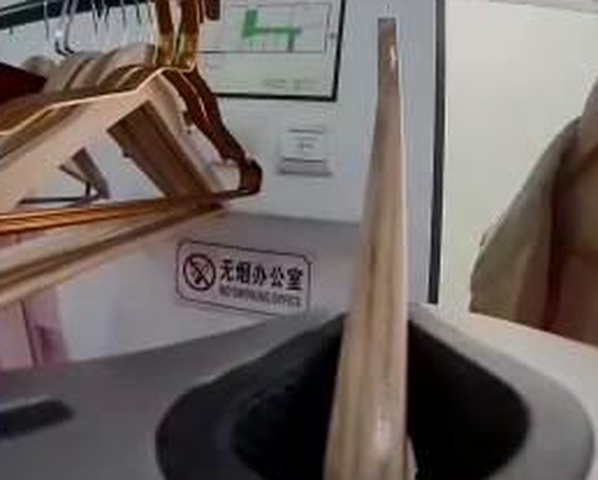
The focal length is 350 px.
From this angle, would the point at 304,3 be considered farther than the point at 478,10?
No

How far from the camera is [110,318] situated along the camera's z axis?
2.444 feet

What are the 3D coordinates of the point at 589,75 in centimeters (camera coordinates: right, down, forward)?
(71.8, -37.0, 60.7)

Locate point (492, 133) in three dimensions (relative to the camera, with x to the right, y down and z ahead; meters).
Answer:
(0.442, -0.228, 0.694)

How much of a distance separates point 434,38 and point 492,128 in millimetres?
343

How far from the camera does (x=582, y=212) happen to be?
0.751ft

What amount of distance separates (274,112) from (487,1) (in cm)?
63.7

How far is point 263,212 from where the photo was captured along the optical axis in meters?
0.553

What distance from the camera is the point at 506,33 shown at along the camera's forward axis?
0.641 m

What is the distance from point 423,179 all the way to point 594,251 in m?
0.296

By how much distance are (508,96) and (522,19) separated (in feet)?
0.702

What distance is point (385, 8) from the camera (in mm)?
452

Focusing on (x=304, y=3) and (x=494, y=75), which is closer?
(x=304, y=3)

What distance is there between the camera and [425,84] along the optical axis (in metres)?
0.469

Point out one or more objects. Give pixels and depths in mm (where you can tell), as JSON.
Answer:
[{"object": "wooden hanger", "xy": [374, 237]}, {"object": "sign", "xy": [244, 277], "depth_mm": 629}]

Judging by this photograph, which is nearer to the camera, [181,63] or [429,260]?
[181,63]

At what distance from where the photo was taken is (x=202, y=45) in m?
0.537

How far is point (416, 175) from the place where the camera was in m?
0.494
